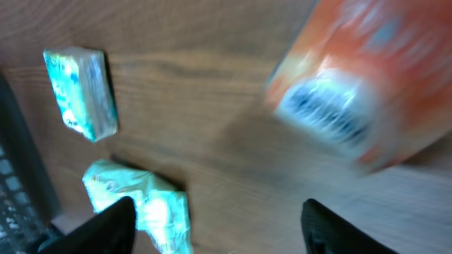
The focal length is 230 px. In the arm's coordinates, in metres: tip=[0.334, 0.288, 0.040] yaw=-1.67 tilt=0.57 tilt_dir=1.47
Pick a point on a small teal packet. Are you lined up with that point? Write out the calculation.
Small teal packet: pixel (74, 63)
Where the gripper would land: (270, 157)
Offset right in the image ≈ -0.150 m
Offset up in the image ≈ 0.043 m
Image right, in the arm's axes = (cos(yaw), sin(yaw)) = (cos(-1.67), sin(-1.67)) = (-0.099, -0.995)
Image up, in the arm's axes = (-sin(yaw), cos(yaw)) = (0.995, -0.099)
Move = offset right · image right + offset up · image up = -0.150 · (-0.099, -0.995) + 0.043 · (0.995, -0.099) = (0.058, 0.145) m
New position = tip + move = (0.334, 0.288) + (0.058, 0.145) = (0.392, 0.433) m
Length of the move = √(0.058² + 0.145²) = 0.156 m
Lined up (within 0.02 m)? 0.156 ≥ 0.02, so no
